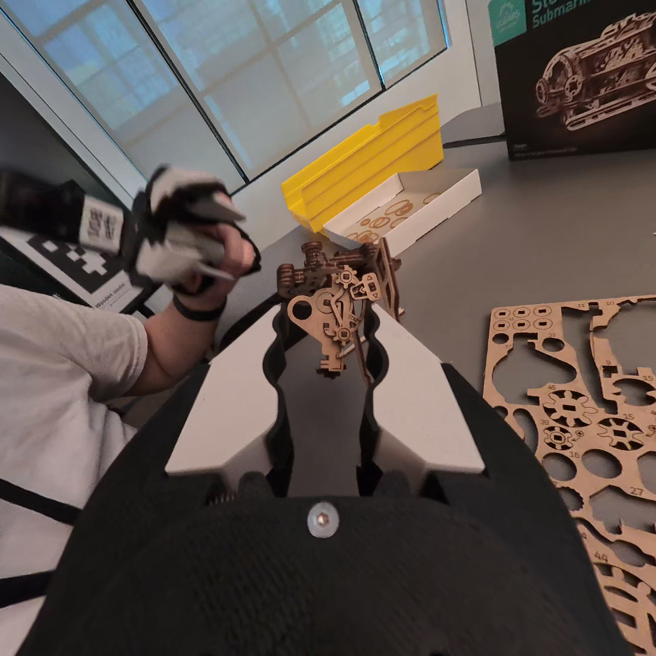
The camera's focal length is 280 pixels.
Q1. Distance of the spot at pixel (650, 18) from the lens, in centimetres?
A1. 21.8 cm

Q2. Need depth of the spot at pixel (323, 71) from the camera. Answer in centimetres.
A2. 240.5 cm

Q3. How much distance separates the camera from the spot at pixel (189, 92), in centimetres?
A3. 219.8 cm

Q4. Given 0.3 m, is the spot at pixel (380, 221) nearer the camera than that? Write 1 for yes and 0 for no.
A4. 0

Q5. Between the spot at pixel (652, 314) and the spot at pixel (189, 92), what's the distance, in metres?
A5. 3.056 m

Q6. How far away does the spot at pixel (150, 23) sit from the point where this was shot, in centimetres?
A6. 197.9 cm

